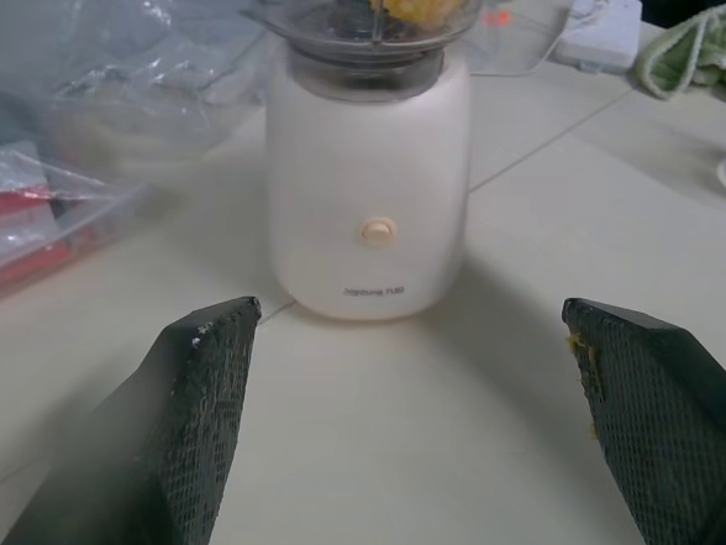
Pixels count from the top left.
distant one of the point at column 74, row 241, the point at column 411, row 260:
point at column 74, row 241
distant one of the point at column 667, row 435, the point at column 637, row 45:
point at column 637, row 45
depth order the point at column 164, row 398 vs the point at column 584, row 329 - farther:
point at column 584, row 329
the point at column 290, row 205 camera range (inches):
11.1
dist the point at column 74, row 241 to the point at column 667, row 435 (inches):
15.0
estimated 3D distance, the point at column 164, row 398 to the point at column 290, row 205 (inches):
8.9
